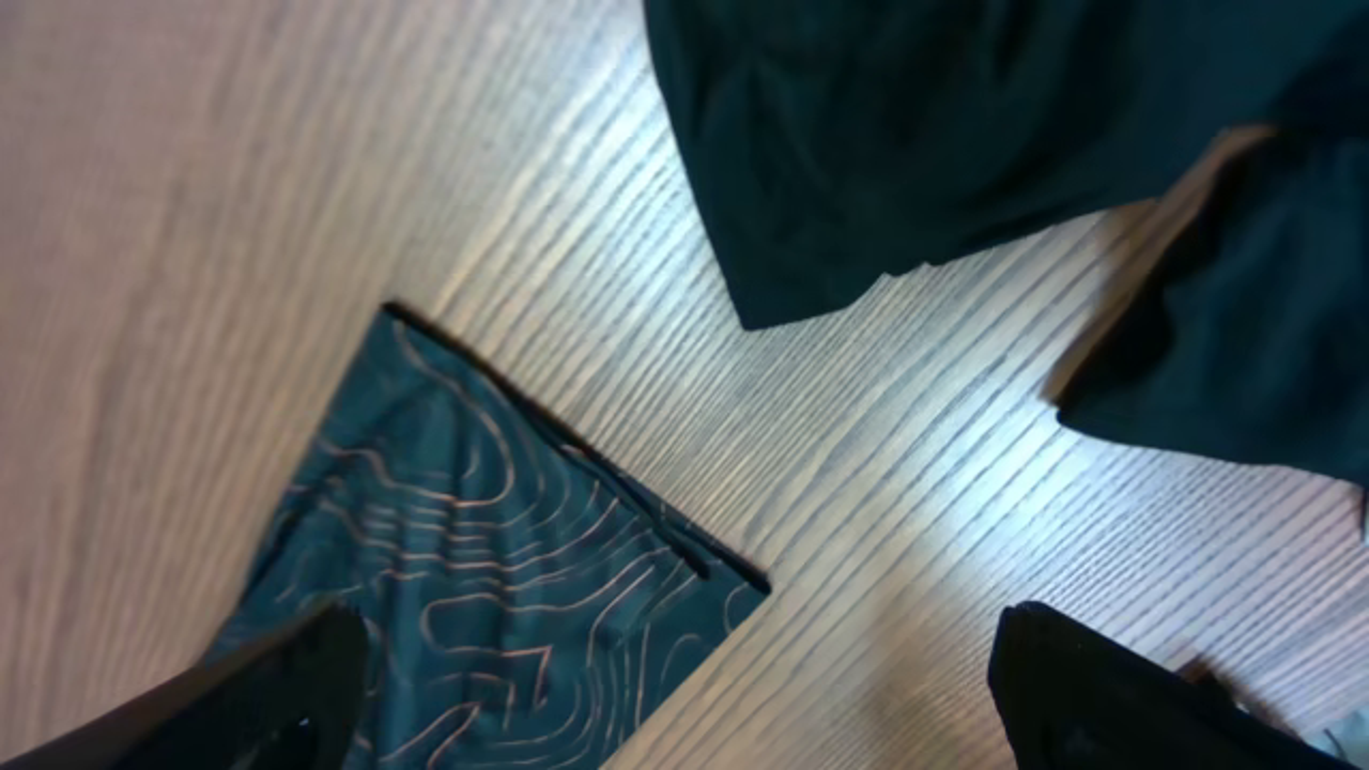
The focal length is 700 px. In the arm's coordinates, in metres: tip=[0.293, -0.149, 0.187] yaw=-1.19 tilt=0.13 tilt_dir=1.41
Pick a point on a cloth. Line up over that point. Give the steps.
Cloth: pixel (544, 595)
Spot straight below the gripper: (735, 306)
Gap right in the picture: about -0.085 m
Gap up in the picture: about -0.146 m
Picture right, in the arm's axes = (cos(yaw), sin(yaw)) = (cos(-1.19), sin(-1.19)) = (0.372, -0.928)
Picture up, in the arm's axes = (-sin(yaw), cos(yaw)) = (0.928, 0.372)
Move = gap right * picture right + gap up * picture up = -0.085 * (0.372, -0.928) + (-0.146) * (0.928, 0.372) = (-0.167, 0.025) m
New position = tip + move = (0.293, -0.149) + (-0.167, 0.025) = (0.126, -0.124) m
Distance to move = sqrt((-0.167)^2 + 0.025^2) = 0.169 m
Lined up already (within 0.02 m)? 0.169 >= 0.02, so no
